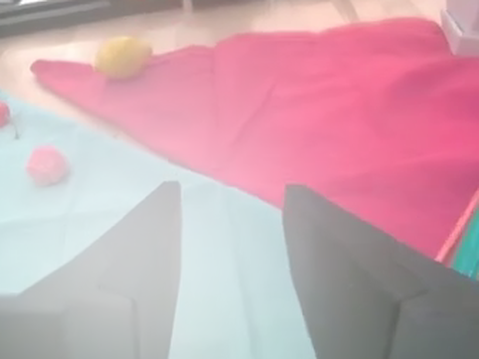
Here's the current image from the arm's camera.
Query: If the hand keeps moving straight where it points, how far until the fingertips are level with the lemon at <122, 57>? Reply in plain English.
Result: It's 364 millimeters.
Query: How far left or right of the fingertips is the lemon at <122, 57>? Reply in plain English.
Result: Looks like 78 millimeters left.
